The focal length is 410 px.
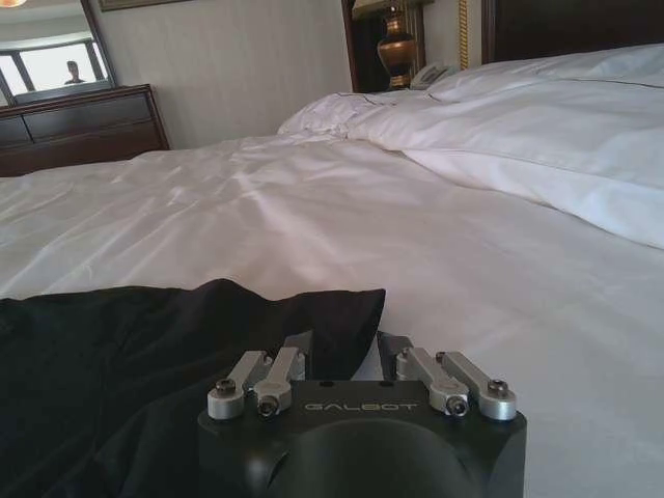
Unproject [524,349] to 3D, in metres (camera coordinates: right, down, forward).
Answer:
(0.102, 0.050, 0.209)

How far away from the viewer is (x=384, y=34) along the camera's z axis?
87.33 inches

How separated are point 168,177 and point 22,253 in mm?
389

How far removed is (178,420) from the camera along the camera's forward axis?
0.568ft

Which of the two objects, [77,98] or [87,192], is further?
[77,98]

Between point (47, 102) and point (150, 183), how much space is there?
2.196m

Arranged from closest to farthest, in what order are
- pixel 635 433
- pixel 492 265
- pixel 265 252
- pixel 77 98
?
pixel 635 433 → pixel 492 265 → pixel 265 252 → pixel 77 98

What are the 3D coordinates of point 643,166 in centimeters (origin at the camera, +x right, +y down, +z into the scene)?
(22.6, -6.1, 28.8)

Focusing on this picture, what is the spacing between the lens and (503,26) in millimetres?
1671

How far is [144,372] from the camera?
249 millimetres

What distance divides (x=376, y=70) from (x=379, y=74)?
0.040 m

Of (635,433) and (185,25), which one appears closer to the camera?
(635,433)

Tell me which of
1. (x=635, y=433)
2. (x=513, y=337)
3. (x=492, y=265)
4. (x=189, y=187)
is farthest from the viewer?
(x=189, y=187)

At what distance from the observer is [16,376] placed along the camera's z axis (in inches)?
10.27

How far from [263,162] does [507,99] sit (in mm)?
494

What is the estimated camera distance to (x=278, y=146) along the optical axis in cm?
105.2

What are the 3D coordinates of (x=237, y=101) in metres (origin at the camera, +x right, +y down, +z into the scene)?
(-0.707, -1.184, 3.171)

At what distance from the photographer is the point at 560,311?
230 mm

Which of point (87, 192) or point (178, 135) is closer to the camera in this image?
point (87, 192)

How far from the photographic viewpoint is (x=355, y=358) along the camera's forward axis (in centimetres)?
22.7

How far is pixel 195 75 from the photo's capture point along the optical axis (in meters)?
3.017

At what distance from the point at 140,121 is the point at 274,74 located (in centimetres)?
113.7

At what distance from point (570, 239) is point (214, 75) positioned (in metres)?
3.231
